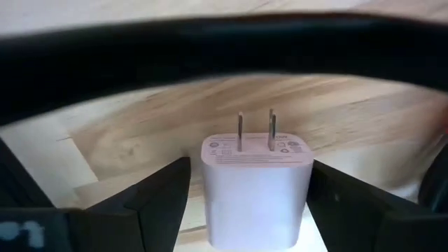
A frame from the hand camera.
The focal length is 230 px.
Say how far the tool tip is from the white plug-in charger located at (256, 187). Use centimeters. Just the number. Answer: 2.6
